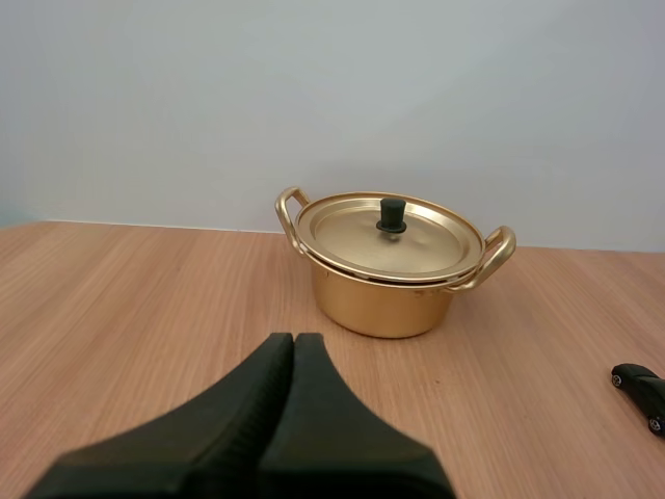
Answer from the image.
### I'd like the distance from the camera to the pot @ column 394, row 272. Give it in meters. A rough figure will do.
That's 0.30 meters.

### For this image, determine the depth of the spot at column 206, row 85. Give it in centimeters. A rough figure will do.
Looks like 42 centimeters.

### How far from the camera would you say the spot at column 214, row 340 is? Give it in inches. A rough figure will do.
It's about 13 inches away.

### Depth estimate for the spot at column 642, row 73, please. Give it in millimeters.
427 millimeters.

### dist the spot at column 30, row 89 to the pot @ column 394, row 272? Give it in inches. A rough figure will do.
16 inches or so.

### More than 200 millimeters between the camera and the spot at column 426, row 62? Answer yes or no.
Yes.

